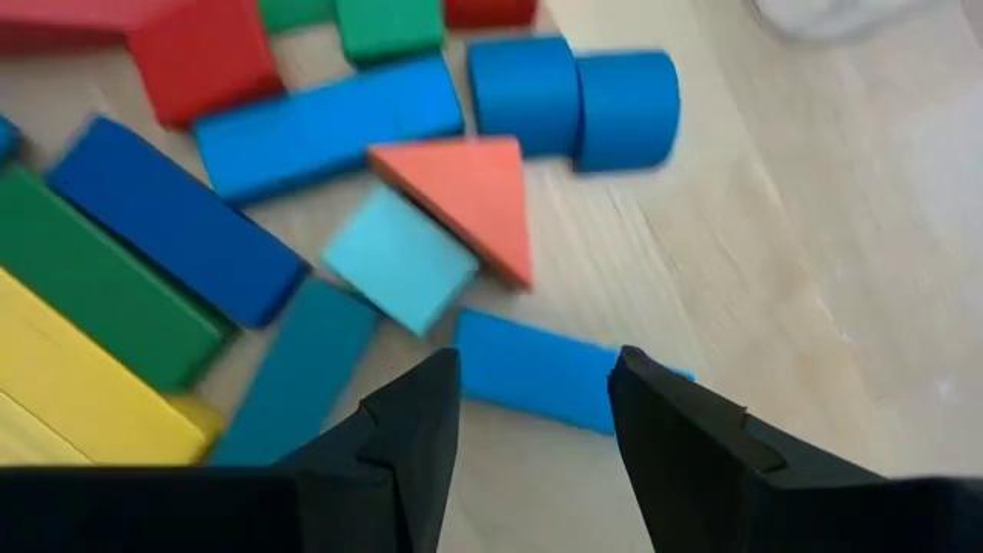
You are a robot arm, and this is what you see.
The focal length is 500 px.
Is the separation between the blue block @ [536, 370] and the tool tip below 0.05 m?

Yep

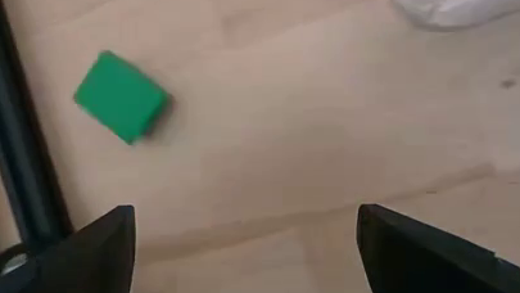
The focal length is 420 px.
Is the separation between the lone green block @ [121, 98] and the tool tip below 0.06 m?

Nope

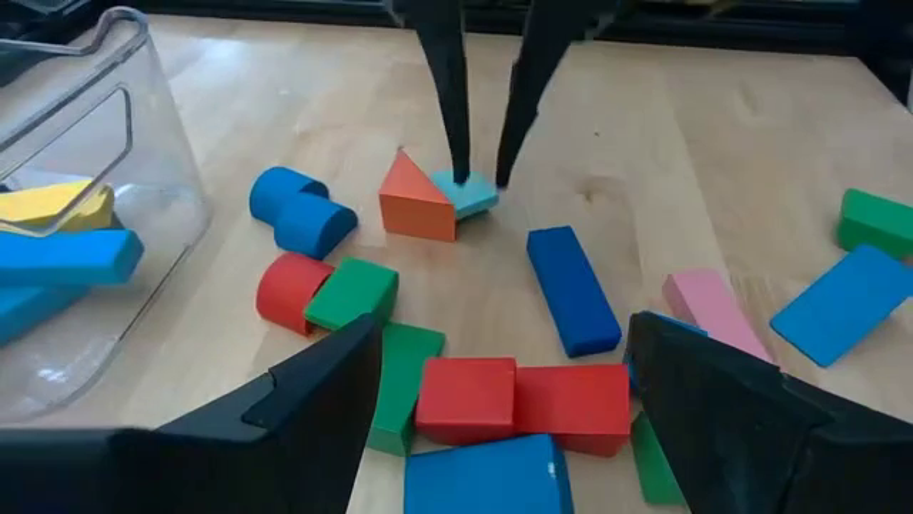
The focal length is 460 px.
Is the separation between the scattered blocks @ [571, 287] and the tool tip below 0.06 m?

Nope

